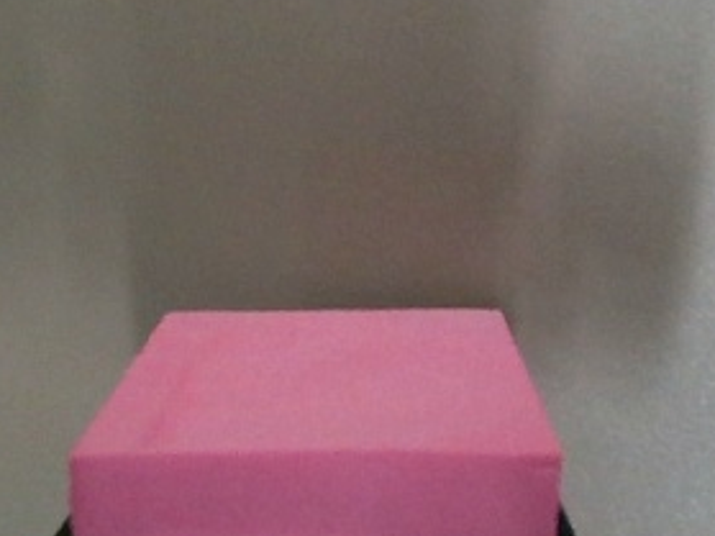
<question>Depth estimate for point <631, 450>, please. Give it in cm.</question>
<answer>17.8 cm.</answer>
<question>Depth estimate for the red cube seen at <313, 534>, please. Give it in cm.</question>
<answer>12.0 cm.</answer>
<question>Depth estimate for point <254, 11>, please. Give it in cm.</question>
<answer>17.5 cm.</answer>
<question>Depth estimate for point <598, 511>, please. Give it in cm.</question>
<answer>18.2 cm.</answer>
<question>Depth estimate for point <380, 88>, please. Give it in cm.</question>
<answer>17.3 cm.</answer>
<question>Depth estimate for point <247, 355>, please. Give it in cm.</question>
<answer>15.2 cm.</answer>
